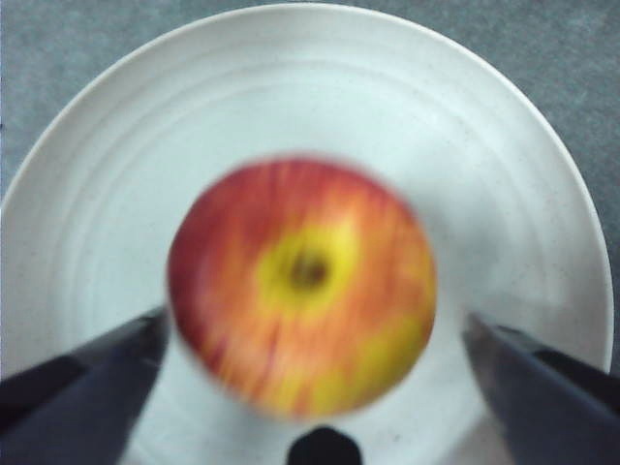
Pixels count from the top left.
[request] Please work out how wide the apple at (x=302, y=266) is. Give it in centimetres. Round it. Leave out the unit.
[reply] 6
[request] the depth at the apple at (x=302, y=266)? Give it in centimetres. Round it. Leave out the unit.
[reply] 9
